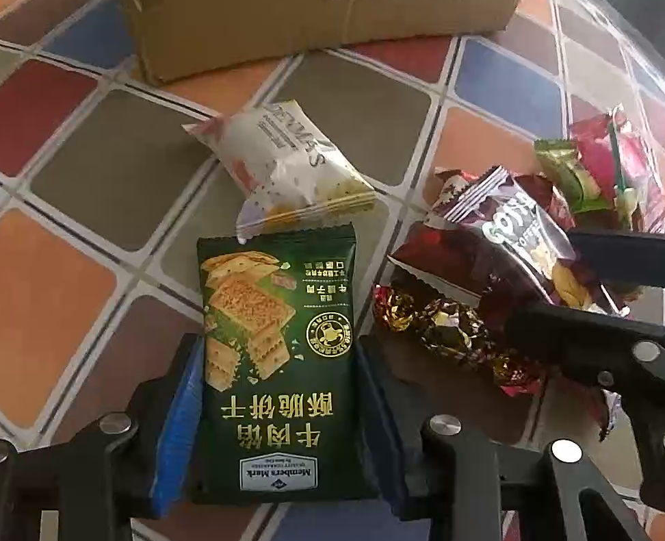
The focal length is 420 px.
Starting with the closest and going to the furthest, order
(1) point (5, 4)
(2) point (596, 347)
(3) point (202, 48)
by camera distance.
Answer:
(2) point (596, 347) < (3) point (202, 48) < (1) point (5, 4)

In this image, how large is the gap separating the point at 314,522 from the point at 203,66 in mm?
187

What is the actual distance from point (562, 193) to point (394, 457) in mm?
149

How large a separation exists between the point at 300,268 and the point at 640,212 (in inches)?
6.34

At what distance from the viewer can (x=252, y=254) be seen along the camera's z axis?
130 millimetres

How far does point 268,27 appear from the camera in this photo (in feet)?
0.54

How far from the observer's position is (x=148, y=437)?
7.4 cm

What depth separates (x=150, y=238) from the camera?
0.463 ft

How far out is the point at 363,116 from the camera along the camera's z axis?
18.0 centimetres

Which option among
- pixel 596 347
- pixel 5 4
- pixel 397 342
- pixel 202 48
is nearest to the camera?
pixel 596 347

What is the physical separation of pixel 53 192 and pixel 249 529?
146 millimetres

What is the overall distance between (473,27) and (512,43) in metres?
0.04

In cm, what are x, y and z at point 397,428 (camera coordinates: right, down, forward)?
(1.5, 3.4, 8.5)

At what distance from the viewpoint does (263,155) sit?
0.417ft

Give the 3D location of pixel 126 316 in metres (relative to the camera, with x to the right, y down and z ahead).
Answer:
(-0.068, 0.016, 0.128)

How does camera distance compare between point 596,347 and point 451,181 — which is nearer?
point 596,347

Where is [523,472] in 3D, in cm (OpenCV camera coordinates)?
(4.0, 4.2, 7.3)

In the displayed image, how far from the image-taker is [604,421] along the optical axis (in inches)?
5.00

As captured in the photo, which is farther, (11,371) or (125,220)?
(125,220)

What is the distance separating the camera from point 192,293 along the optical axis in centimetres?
13.6

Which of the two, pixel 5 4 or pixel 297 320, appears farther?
pixel 5 4

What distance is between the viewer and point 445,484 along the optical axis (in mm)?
71
